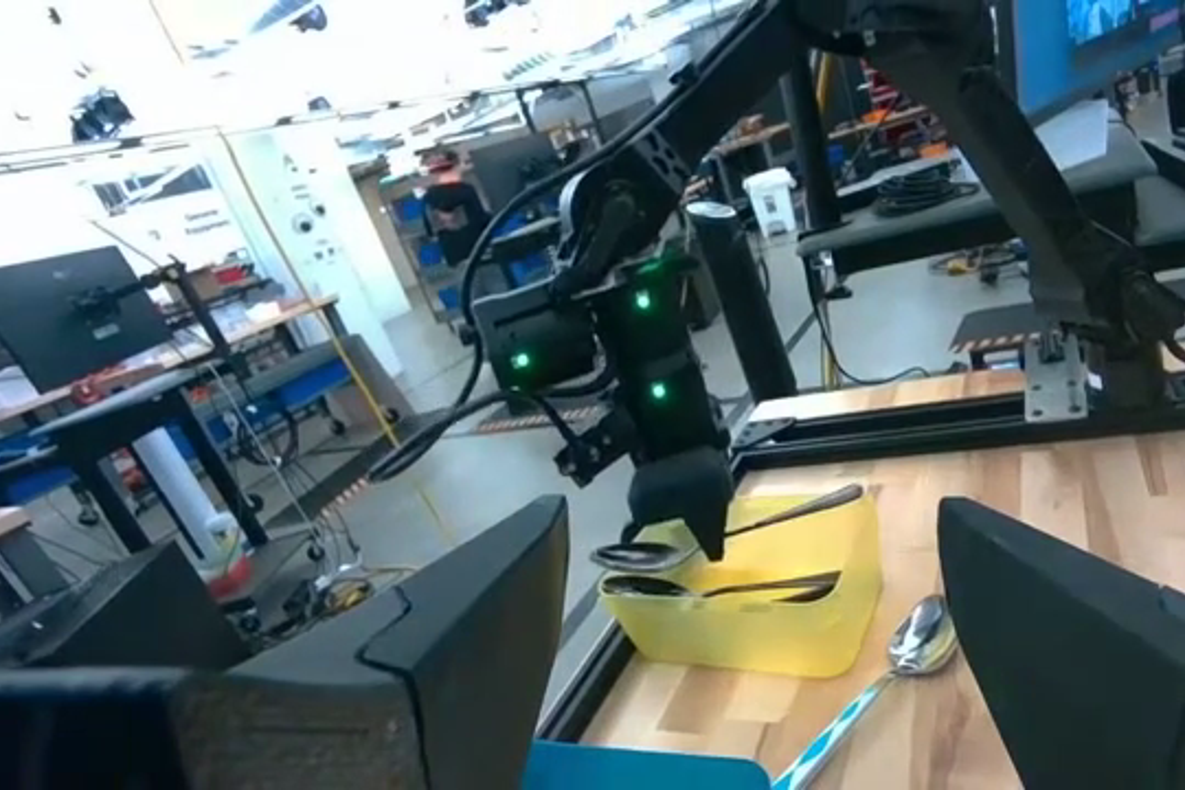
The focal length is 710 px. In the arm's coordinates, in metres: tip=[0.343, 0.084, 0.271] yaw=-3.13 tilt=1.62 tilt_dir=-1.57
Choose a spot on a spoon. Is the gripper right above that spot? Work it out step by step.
Spoon: at (927, 637)
Spot straight below the gripper: below the picture
Offset right in the picture ≈ 0.063 m
Offset up in the picture ≈ 0.282 m
Picture right, in the arm's axes = (cos(yaw), sin(yaw)) = (cos(-3.13), sin(-3.13)) = (-1.000, -0.012)
Picture up, in the arm's axes = (-sin(yaw), cos(yaw)) = (0.012, -1.000)
Move = offset right × picture right + offset up × picture up = 0.063 × (-1.000, -0.012) + 0.282 × (0.012, -1.000) = (-0.060, -0.283) m
New position = tip + move = (0.343, 0.084) + (-0.060, -0.283) = (0.283, -0.199) m
Length of the move = √((-0.060)² + (-0.283)²) = 0.289 m
Lined up (within 0.02 m)? 0.289 ≥ 0.02, so no
